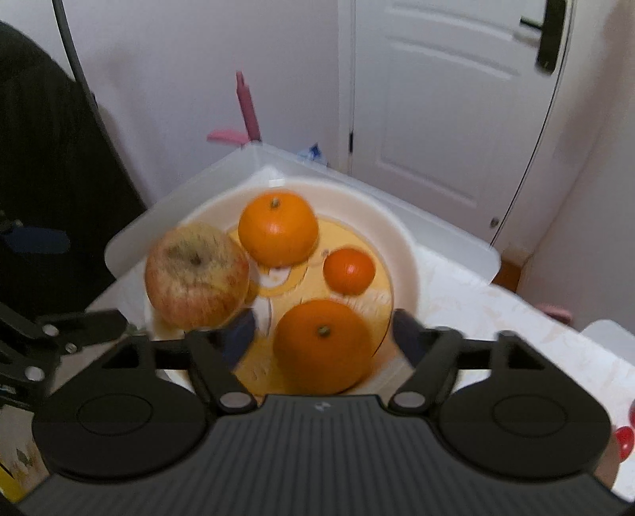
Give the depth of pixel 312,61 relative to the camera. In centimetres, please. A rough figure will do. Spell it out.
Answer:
ninety-four centimetres
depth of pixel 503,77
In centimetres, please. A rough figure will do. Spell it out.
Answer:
seventy-one centimetres
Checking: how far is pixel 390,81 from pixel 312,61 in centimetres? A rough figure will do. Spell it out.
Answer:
thirty-one centimetres
